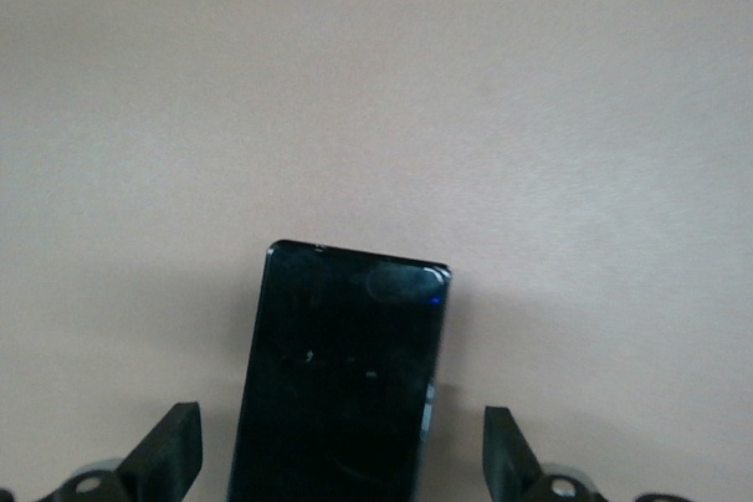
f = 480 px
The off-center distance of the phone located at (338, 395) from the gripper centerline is 0.3cm to the left.
